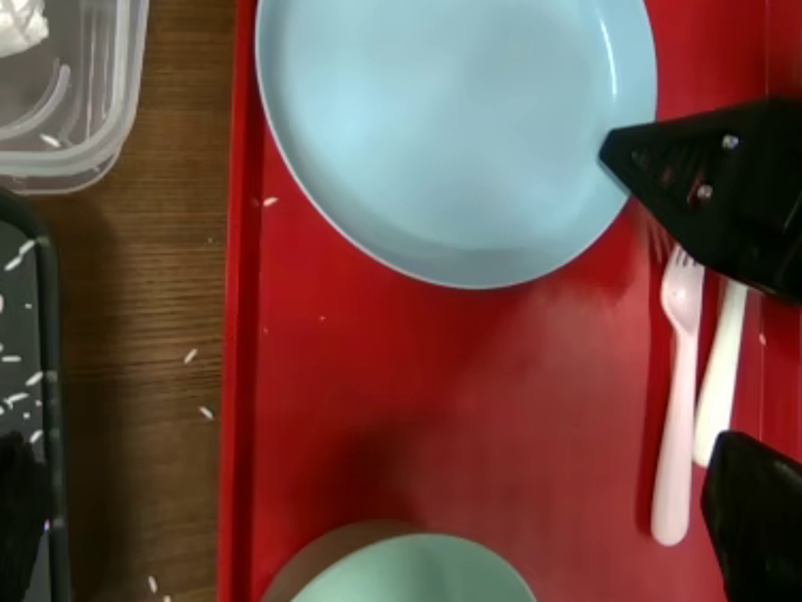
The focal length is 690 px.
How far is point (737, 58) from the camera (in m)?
0.361
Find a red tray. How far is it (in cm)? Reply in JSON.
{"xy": [443, 409], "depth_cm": 29.7}
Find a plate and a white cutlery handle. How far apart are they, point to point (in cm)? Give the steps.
Plate: at (456, 64), depth ≈ 29.8 cm
White cutlery handle: at (675, 454), depth ≈ 33.1 cm
Offset in the image plane ≈ 21.0 cm
Depth offset = 33.1 − 29.8 = 3.3 cm
Total distance = √(offset in the image plane² + depth offset²) = √(21.0² + 3.3²) = 21.3 cm
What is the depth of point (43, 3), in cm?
24.0
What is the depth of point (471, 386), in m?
0.302
